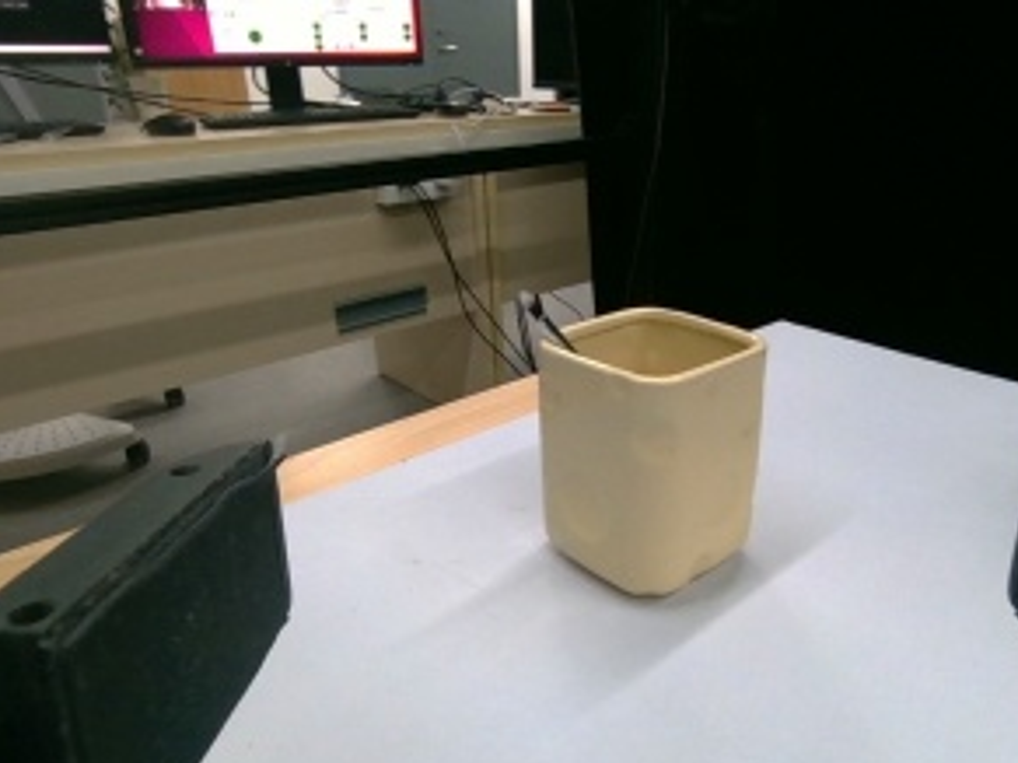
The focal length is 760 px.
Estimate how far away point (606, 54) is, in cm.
135.1
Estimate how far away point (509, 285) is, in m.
1.812
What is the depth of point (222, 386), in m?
2.242
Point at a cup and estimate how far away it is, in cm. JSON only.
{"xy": [673, 491], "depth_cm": 31.3}
